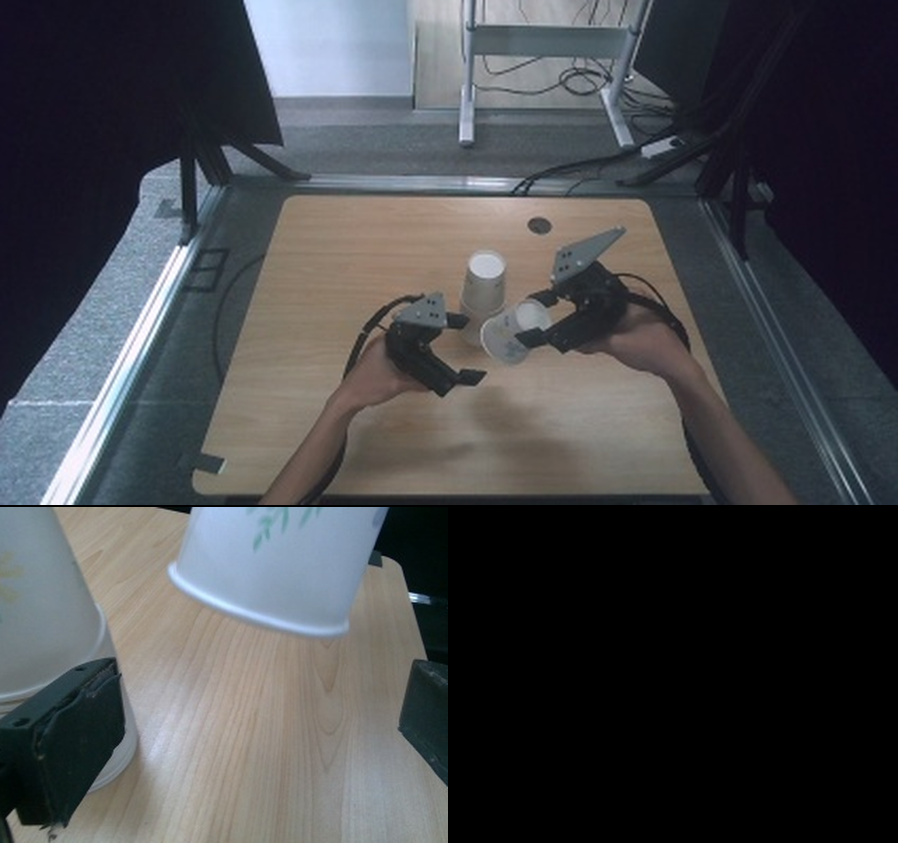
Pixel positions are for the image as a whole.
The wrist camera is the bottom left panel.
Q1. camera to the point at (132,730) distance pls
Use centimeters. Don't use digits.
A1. Twenty centimetres.

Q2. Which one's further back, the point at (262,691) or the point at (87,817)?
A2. The point at (262,691).

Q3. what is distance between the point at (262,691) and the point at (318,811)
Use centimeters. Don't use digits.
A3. Ten centimetres.

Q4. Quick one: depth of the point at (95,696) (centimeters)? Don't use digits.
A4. Eight centimetres.

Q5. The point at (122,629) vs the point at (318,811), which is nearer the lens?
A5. The point at (318,811).

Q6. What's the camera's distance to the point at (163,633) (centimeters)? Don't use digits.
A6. Twenty-nine centimetres.

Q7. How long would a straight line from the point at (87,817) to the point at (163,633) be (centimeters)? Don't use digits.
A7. Sixteen centimetres.

